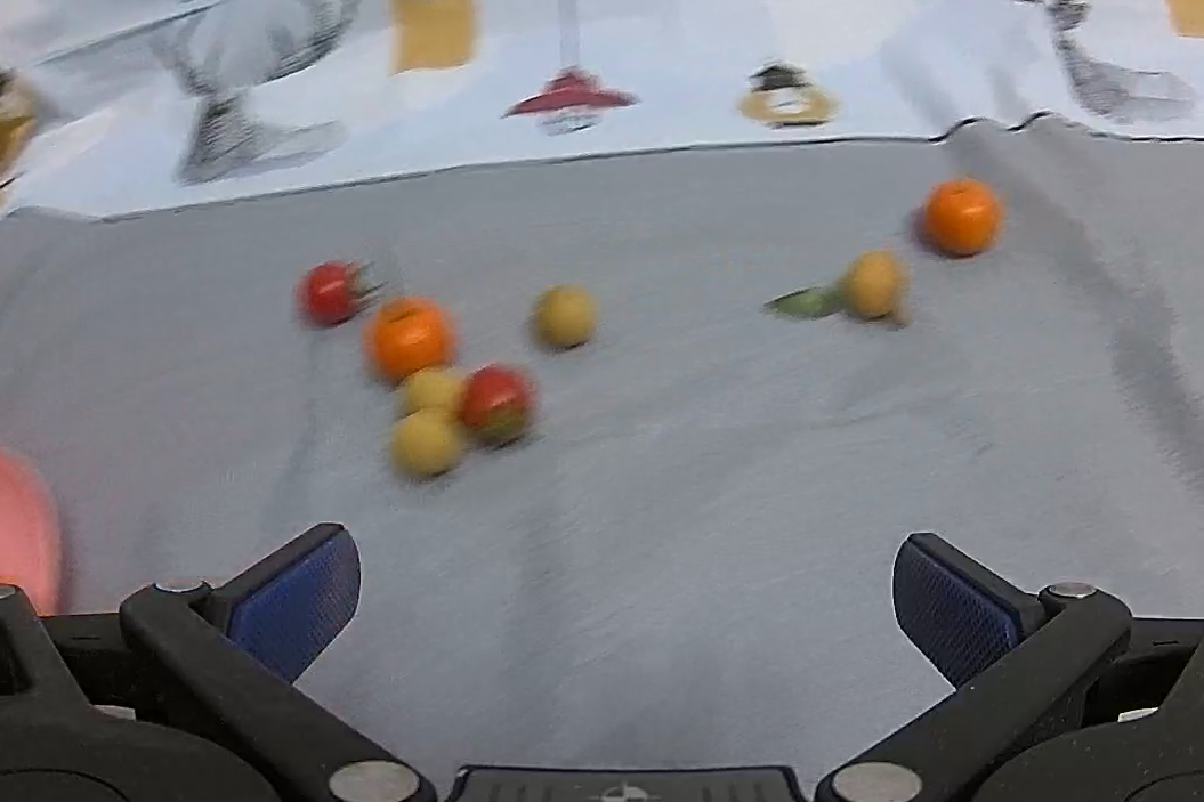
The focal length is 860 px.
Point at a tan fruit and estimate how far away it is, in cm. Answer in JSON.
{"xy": [429, 445], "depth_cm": 32.8}
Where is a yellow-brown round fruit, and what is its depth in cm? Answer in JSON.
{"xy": [436, 388], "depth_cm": 34.8}
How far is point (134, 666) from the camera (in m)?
0.078
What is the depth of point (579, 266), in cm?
42.5
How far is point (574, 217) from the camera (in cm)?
45.5
